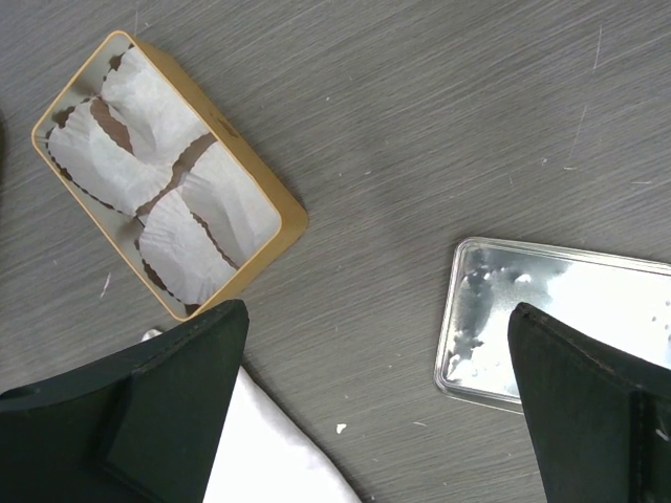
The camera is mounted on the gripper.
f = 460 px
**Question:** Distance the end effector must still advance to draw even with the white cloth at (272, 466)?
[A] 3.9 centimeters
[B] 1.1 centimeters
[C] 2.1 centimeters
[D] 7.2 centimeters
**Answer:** [C]

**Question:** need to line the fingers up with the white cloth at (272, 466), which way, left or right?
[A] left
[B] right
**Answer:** [A]

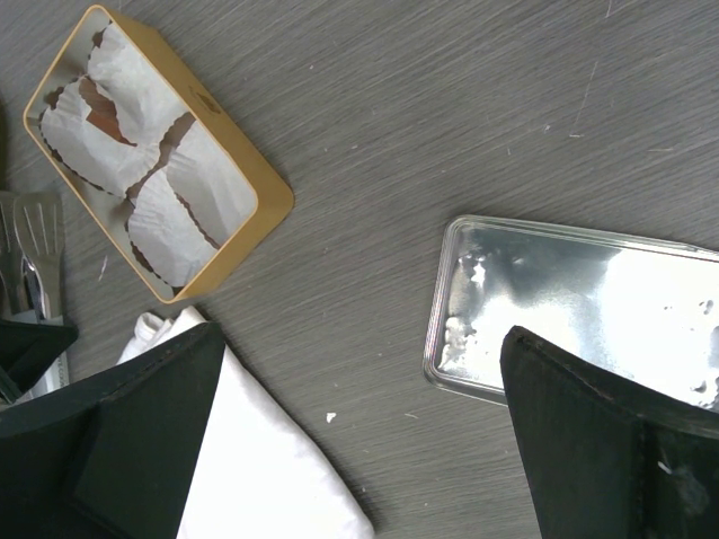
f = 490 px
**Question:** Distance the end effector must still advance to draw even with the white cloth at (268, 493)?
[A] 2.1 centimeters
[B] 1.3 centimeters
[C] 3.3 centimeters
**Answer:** [C]

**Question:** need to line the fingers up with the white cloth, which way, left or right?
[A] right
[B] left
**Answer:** [B]

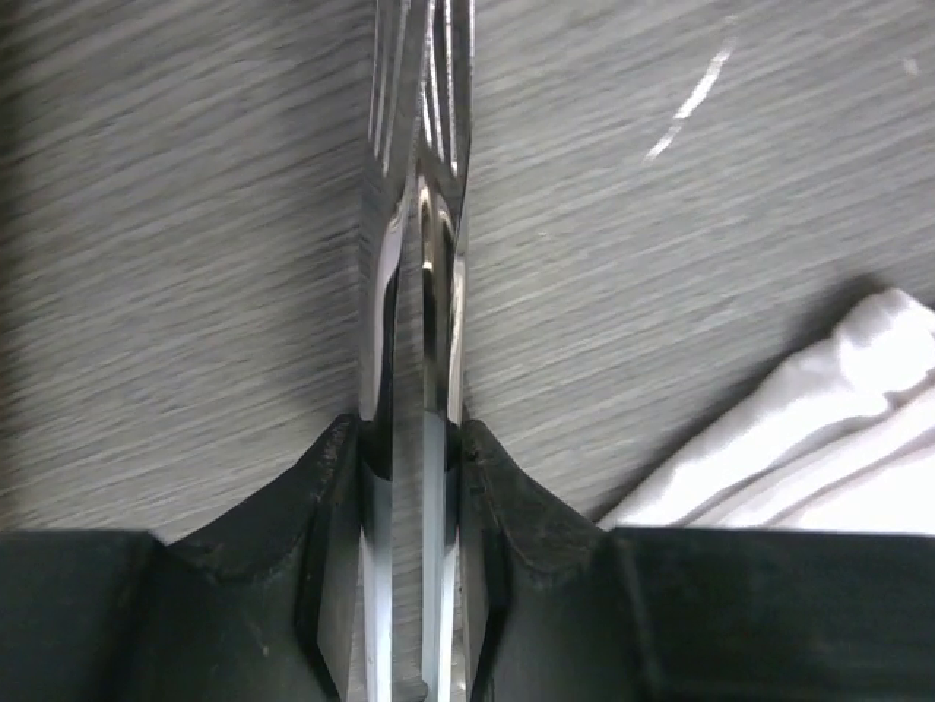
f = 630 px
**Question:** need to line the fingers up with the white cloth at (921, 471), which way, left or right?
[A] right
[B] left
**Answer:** [A]

